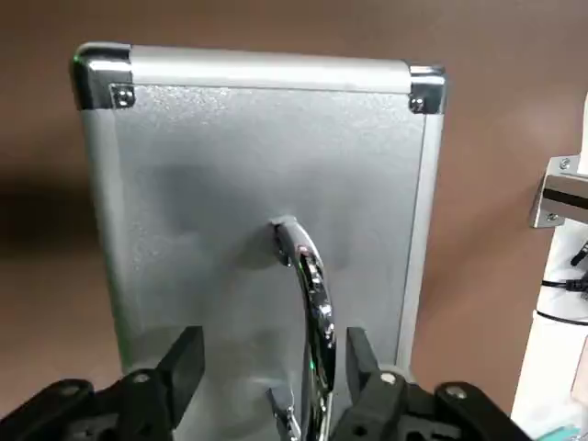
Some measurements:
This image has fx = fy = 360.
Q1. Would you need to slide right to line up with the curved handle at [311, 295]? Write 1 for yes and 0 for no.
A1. 1

